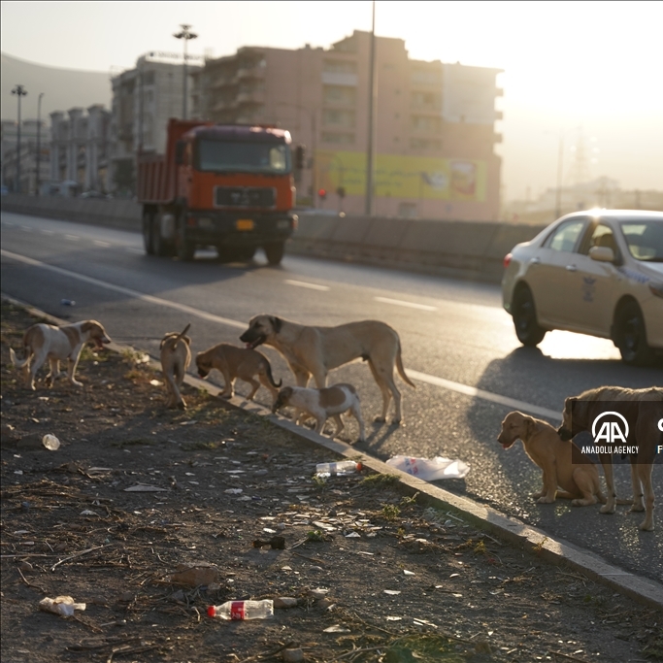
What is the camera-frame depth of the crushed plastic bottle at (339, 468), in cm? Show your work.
Edges: (315, 471), (362, 466)
True size across the view ≈ 27.7 cm
Size in pixels = √((362 − 315)² + (471 − 466)²) = 47 px
Focal length ≈ 1220 px
Distance = focal length × true size / size in pixels = 1220 × 27.7 / 47 = 719.0 cm
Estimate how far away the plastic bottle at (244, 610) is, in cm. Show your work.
Edges: (207, 612), (273, 609)
True size across the view ≈ 25.7 cm
Size in pixels = √((273 − 207)² + (612 − 609)²) = 66 px
Distance = focal length × true size / size in pixels = 1220 × 25.7 / 66 = 475.1 cm
